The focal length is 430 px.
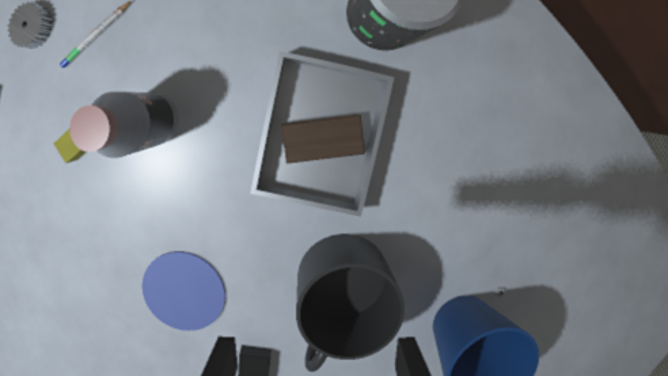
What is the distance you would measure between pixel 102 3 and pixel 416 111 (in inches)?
12.19

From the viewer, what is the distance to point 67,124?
359 millimetres

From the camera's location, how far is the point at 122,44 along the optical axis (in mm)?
350

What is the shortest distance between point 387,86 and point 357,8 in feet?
0.240

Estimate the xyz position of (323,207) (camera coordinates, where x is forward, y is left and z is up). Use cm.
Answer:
(35.8, 0.8, -1.6)

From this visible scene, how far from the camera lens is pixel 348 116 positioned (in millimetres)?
361

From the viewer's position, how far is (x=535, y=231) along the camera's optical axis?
41.1 centimetres

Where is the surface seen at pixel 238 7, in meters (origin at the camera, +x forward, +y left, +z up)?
(0.352, 0.082, 0.160)

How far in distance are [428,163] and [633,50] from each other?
0.597m

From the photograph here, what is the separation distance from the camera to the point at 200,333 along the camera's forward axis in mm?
409

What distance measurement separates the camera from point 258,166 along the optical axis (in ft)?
1.143

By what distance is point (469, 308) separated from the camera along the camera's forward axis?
38.0cm

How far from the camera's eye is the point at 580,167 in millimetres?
401

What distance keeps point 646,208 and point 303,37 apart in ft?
1.396
